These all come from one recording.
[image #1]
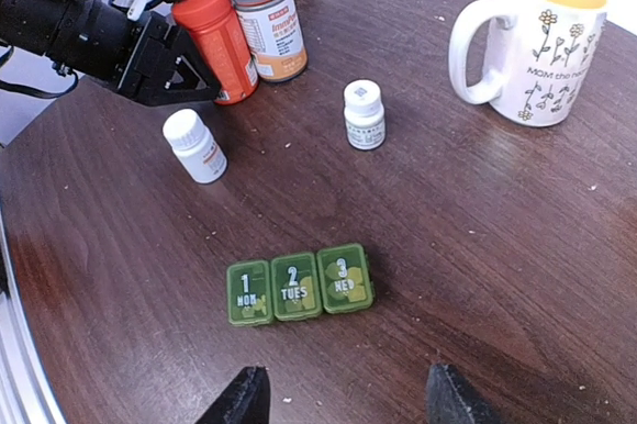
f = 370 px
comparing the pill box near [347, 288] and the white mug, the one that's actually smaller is the pill box.
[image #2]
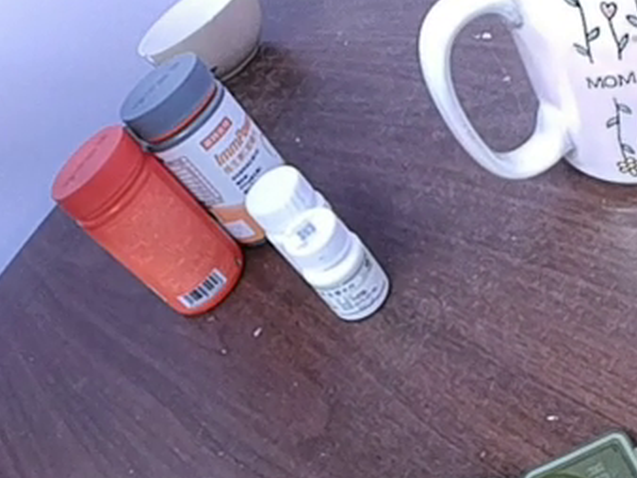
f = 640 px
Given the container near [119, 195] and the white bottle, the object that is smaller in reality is the white bottle.
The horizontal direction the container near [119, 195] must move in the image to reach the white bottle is right.
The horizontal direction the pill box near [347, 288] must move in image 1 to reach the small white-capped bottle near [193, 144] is left.
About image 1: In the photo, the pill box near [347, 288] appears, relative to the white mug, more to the left.
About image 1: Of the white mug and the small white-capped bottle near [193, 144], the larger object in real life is the white mug.
